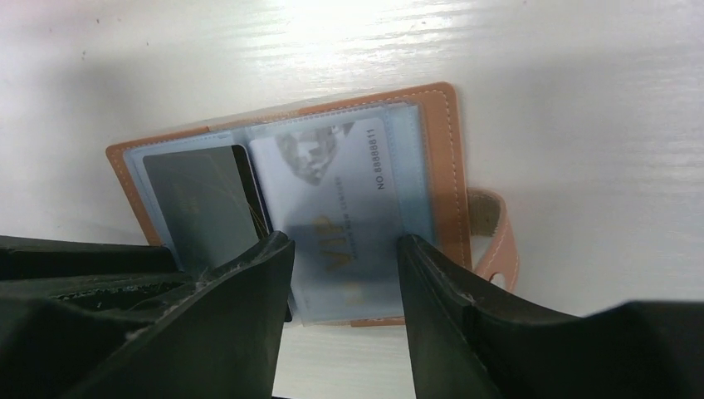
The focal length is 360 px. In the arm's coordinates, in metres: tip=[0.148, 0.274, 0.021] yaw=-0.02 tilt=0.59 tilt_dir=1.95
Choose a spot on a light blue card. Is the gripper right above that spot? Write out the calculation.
Light blue card: at (332, 199)
Going straight down, the gripper lands at: (346, 236)
Error right in the image: about -0.005 m
Error up in the image: about 0.017 m
Image right, in the arm's axes = (cos(yaw), sin(yaw)) = (cos(-0.02), sin(-0.02)) = (1.000, -0.020)
Image up, in the arm's axes = (-sin(yaw), cos(yaw)) = (0.020, 1.000)
Move = error right * image right + error up * image up = -0.005 * (1.000, -0.020) + 0.017 * (0.020, 1.000) = (-0.005, 0.017) m
Goal = tip + move = (0.148, 0.274) + (-0.005, 0.017) = (0.143, 0.291) m
Distance to move = sqrt((-0.005)^2 + 0.017^2) = 0.018 m
Lined up (within 0.02 m)? 0.018 < 0.02, so yes
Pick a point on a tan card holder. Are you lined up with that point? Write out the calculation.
Tan card holder: at (444, 166)
Going straight down, the gripper lands at: (346, 236)
Error right in the image: about 0.038 m
Error up in the image: about 0.032 m
Image right, in the arm's axes = (cos(yaw), sin(yaw)) = (cos(-0.02), sin(-0.02)) = (1.000, -0.020)
Image up, in the arm's axes = (-sin(yaw), cos(yaw)) = (0.020, 1.000)
Move = error right * image right + error up * image up = 0.038 * (1.000, -0.020) + 0.032 * (0.020, 1.000) = (0.039, 0.031) m
Goal = tip + move = (0.148, 0.274) + (0.039, 0.031) = (0.187, 0.305) m
Distance to move = sqrt(0.039^2 + 0.031^2) = 0.050 m
Lined up (within 0.02 m)? 0.050 >= 0.02, so no
